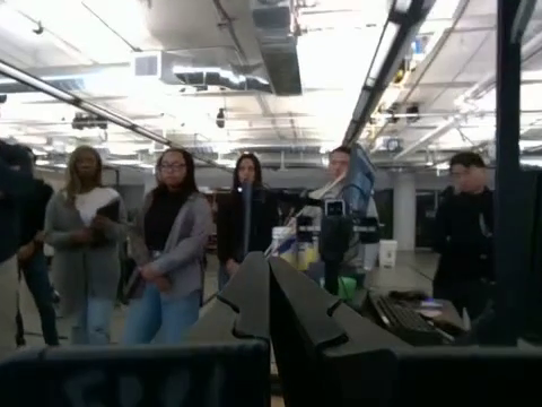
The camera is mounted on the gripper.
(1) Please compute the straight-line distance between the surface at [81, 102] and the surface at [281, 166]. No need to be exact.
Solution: about 2.2 metres
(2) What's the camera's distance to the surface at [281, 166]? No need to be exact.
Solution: about 4.3 metres
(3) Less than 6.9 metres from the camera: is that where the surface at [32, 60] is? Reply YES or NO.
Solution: YES
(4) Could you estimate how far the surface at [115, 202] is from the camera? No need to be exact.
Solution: about 2.1 metres
